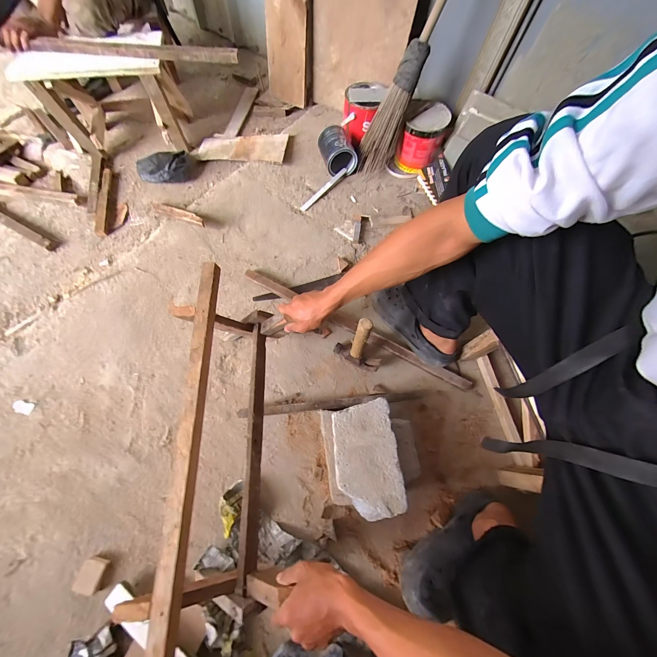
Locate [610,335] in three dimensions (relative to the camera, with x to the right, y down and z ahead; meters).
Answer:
(0.357, 0.009, 0.349)

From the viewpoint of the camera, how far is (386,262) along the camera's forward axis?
41.7 centimetres

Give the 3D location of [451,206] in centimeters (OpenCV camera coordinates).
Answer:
(15.4, -15.2, 34.6)

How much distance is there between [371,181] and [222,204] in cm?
52.9

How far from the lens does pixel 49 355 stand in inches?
28.50

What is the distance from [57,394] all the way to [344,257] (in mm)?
842

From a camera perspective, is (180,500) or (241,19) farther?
(241,19)

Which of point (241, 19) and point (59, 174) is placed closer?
point (59, 174)

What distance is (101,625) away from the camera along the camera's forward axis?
1.724 feet

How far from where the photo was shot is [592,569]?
1.003 ft

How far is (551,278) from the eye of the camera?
38.7 cm

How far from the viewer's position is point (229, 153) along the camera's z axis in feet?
3.402

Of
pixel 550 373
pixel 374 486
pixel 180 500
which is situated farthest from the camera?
pixel 374 486

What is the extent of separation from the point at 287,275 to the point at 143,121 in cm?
95.9

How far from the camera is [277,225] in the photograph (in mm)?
917

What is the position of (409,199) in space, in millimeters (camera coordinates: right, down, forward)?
(285, -453, 974)

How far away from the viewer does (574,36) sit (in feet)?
2.224

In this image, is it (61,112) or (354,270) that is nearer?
(354,270)

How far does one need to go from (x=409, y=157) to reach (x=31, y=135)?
1.430m

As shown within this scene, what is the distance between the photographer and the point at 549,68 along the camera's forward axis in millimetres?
726

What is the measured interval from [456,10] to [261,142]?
68.0 cm

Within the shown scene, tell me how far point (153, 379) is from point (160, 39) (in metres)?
1.046

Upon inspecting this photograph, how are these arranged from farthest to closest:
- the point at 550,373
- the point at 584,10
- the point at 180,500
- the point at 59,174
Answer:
the point at 59,174 → the point at 584,10 → the point at 180,500 → the point at 550,373
